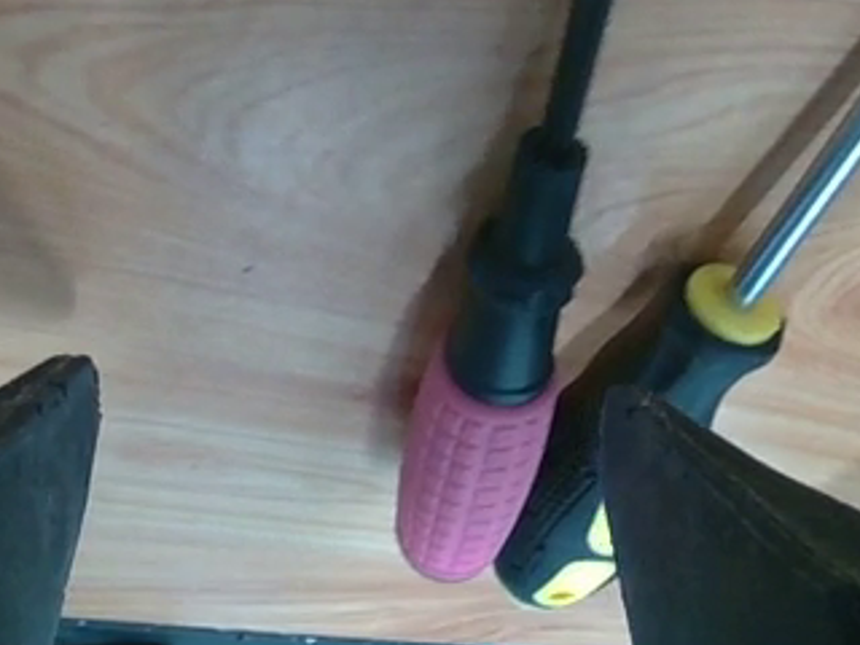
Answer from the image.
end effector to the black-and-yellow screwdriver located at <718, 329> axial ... 0.3 inches
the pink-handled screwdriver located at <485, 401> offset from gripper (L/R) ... right by 0.8 inches
